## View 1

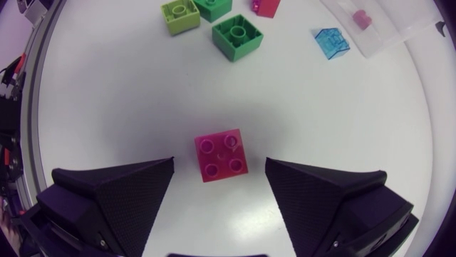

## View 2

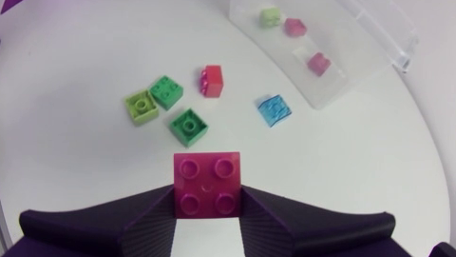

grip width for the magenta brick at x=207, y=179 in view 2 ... 3.1 centimeters.
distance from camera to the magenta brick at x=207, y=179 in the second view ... 10.0 centimeters.
